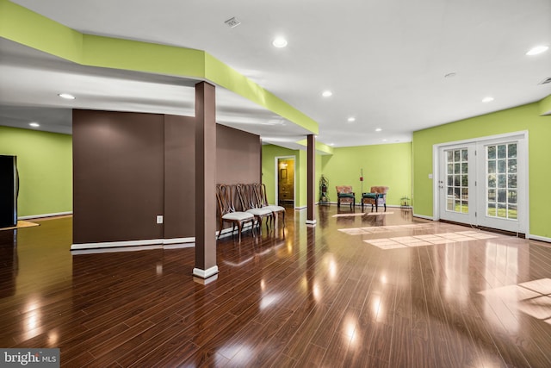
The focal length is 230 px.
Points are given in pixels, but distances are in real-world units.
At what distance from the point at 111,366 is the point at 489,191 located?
289 inches

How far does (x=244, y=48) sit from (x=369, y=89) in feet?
7.69

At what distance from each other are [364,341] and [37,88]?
4.71 meters

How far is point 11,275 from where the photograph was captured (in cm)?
295

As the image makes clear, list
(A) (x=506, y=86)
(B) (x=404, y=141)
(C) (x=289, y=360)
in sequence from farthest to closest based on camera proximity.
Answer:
(B) (x=404, y=141)
(A) (x=506, y=86)
(C) (x=289, y=360)

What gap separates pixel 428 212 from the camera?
688 centimetres

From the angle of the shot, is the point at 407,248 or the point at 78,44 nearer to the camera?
the point at 78,44

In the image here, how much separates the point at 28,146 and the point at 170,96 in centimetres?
595

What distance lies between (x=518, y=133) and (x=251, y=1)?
593 cm

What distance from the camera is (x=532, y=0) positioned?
2.00 m

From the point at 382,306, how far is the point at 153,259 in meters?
3.19

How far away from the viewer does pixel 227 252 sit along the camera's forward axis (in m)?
3.93

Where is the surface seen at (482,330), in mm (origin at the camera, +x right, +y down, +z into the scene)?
(1645, 1163, 1855)

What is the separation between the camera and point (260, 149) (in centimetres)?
655

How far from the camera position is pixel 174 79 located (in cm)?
282

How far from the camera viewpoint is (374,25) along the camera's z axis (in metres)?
2.34

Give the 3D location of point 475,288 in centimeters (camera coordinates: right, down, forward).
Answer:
(221, 115, 258)

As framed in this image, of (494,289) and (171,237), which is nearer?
(494,289)

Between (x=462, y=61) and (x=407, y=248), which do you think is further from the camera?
(x=407, y=248)

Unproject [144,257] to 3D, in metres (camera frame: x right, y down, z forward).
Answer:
(-2.08, 1.16, 3.70)

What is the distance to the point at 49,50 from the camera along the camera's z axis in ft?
7.23

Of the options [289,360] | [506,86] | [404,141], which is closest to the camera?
[289,360]

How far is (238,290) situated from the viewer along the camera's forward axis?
257cm
